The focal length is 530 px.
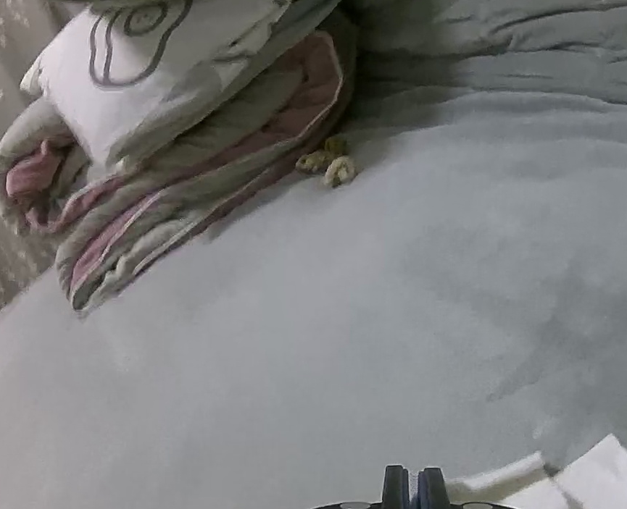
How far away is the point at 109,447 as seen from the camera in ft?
1.066

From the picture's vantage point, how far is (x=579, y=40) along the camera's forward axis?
352mm

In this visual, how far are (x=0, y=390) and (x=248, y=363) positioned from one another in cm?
47.6

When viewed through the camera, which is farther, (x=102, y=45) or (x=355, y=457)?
(x=102, y=45)

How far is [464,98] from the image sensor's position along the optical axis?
1.613ft

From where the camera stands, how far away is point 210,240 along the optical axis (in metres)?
0.585

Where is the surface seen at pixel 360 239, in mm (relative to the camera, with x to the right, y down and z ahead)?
(32, -10, 371)

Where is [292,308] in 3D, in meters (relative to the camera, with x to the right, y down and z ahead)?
(-0.013, 0.033, 0.342)

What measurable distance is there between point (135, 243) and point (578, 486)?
59.7 cm

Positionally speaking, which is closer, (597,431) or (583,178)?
(597,431)

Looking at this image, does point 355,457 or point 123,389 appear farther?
point 123,389

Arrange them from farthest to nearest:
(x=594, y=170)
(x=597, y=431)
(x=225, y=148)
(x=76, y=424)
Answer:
(x=225, y=148)
(x=76, y=424)
(x=594, y=170)
(x=597, y=431)

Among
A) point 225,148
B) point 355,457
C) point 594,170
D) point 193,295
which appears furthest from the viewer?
point 225,148

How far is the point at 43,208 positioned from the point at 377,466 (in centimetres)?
62.6

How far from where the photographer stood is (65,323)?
2.189ft

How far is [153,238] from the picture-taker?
2.107 feet

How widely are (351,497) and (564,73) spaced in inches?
13.57

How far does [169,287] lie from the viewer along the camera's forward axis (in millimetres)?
525

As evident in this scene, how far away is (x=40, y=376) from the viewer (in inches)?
21.43

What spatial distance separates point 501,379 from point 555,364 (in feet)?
0.072

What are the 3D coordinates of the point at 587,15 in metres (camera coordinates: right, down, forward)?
(0.189, -0.187, 0.337)

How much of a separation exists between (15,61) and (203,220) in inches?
71.17

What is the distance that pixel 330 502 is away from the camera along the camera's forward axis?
0.629ft
